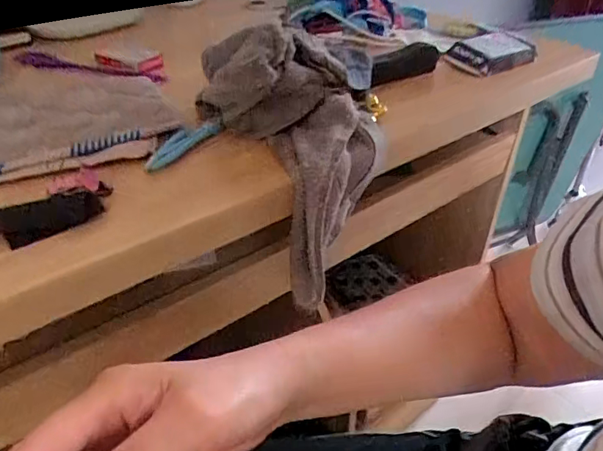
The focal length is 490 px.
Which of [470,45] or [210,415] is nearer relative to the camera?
[210,415]

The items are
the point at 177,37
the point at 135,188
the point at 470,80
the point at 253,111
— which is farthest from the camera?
the point at 177,37

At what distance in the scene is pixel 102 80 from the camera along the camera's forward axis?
47.1 cm

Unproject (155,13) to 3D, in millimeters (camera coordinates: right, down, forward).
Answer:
(-229, -333, 765)

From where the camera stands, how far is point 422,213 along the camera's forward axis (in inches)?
24.10

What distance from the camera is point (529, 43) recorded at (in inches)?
22.08

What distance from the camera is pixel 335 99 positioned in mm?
400

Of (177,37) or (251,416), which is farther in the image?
(177,37)

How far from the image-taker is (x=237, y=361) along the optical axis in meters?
0.23

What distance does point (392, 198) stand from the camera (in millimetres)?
547

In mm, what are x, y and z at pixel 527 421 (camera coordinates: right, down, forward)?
(228, 197, 491)

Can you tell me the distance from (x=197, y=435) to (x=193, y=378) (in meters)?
0.02

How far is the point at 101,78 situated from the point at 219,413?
0.39 metres

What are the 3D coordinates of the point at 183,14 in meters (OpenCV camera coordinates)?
(-0.169, -0.301, 0.697)

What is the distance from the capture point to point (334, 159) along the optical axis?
0.37 m

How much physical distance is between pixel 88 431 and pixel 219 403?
0.164 feet

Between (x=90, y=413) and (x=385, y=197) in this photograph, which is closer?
(x=90, y=413)

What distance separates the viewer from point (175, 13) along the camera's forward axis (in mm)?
717

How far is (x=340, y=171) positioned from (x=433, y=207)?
28.4 cm

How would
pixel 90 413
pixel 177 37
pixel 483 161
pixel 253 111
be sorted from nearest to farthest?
1. pixel 90 413
2. pixel 253 111
3. pixel 483 161
4. pixel 177 37

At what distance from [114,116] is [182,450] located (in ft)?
1.07

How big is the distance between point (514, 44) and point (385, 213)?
24.1cm

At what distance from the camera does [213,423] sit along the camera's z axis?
196 millimetres
